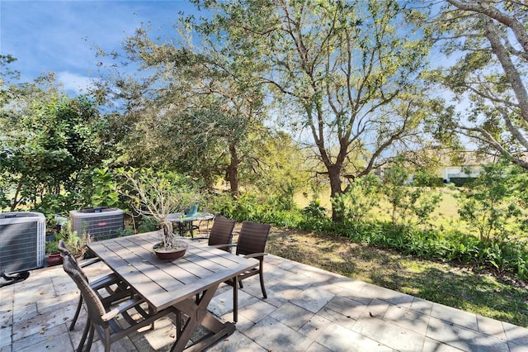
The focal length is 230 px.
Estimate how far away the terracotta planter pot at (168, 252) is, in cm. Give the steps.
Edges: (153, 249), (187, 246)
Actual size ≈ 32.6 cm
Apparent size = sqrt((187 - 153)^2 + (249 - 246)^2) = 34 px
Distance = focal length * actual size / apparent size = 230 * 32.6 / 34 = 220.5 cm
